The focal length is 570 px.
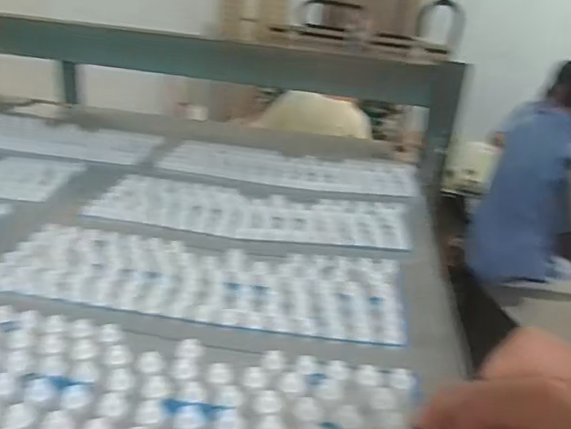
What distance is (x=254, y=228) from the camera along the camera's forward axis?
475mm

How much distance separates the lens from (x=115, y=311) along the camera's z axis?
33.7 centimetres

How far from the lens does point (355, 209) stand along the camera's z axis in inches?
20.69

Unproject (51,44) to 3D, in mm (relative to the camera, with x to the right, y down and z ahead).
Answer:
(-480, -348, 1170)

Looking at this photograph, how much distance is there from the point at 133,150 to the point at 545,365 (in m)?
0.52

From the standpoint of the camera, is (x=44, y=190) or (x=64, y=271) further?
(x=44, y=190)

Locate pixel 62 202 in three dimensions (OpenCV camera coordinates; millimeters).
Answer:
(-194, -10, 491)

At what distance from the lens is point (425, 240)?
0.47 metres

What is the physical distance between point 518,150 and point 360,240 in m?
1.62

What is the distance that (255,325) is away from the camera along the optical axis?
34.0 centimetres

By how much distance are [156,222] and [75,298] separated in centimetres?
13.5

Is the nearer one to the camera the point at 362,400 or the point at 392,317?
the point at 362,400

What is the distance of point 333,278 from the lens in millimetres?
397

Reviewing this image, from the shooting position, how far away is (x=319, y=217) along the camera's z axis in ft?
1.65

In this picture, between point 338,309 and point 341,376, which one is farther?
point 338,309

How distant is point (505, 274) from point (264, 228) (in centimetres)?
163.2

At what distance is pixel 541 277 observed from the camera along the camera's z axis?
178.1 centimetres

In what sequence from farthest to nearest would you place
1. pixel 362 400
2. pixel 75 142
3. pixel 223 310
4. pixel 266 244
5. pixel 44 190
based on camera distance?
pixel 75 142, pixel 44 190, pixel 266 244, pixel 223 310, pixel 362 400

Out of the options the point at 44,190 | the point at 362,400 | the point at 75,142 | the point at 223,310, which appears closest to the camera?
the point at 362,400

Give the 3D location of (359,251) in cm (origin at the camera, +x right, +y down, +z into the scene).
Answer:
(5.7, 2.8, 44.0)

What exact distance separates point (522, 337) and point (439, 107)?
1.721 feet

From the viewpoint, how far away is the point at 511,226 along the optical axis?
6.191ft

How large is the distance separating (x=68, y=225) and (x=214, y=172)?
193 mm
